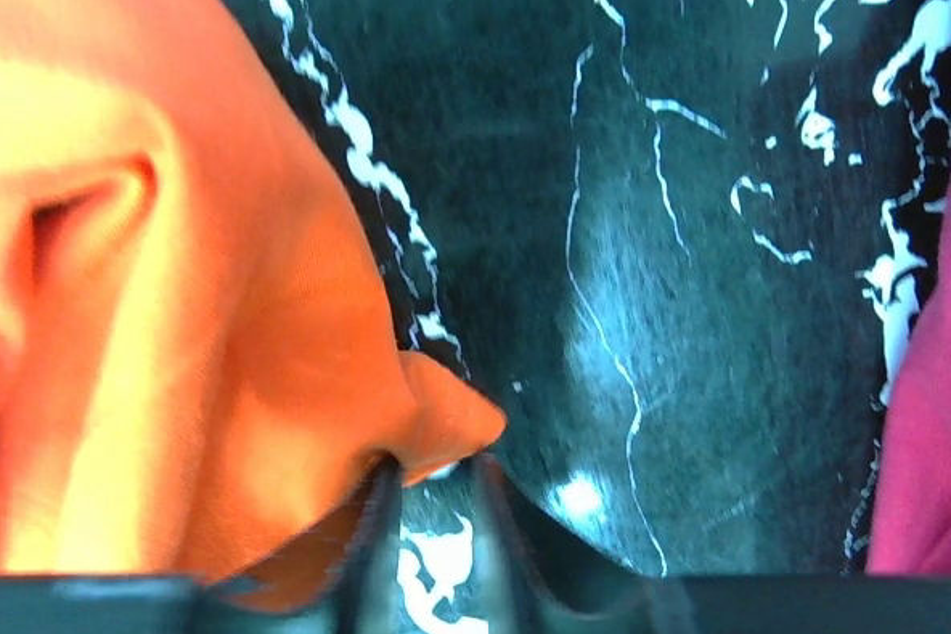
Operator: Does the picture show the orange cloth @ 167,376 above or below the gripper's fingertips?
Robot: Above.
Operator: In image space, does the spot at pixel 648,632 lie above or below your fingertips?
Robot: Below.
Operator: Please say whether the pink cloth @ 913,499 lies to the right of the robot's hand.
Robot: Yes.
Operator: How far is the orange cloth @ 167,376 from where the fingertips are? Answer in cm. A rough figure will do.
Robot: 6 centimetres.
